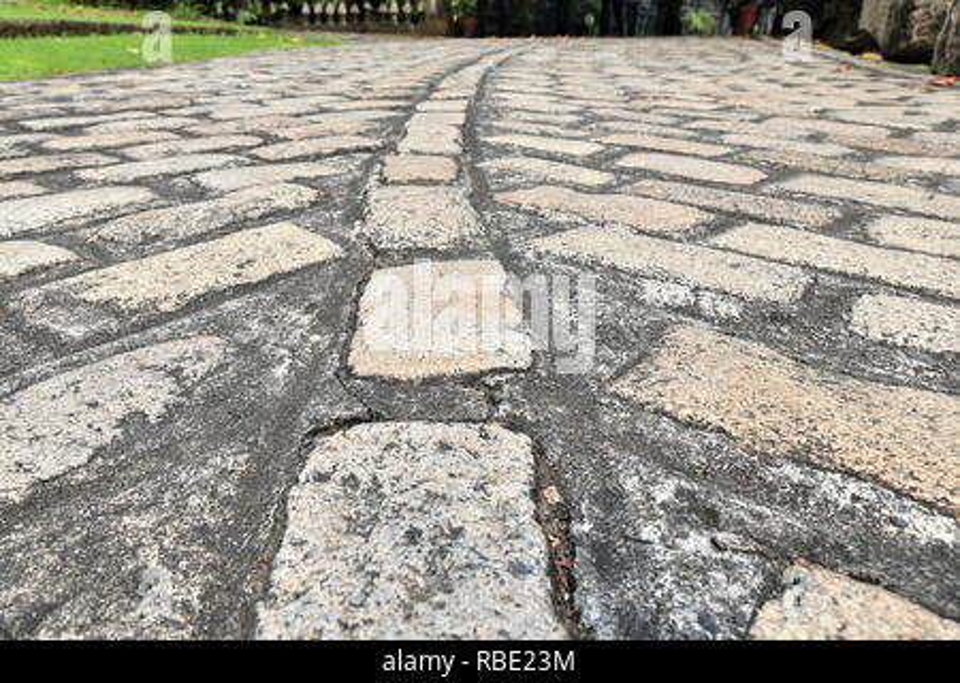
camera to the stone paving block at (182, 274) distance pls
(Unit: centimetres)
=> 49.3 centimetres
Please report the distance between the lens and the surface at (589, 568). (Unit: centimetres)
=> 29.8 centimetres
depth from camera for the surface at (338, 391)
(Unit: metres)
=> 0.381 metres
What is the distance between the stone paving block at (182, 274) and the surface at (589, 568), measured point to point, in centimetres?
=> 30.6 centimetres
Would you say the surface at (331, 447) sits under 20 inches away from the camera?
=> yes
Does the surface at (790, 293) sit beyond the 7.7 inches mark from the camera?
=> yes
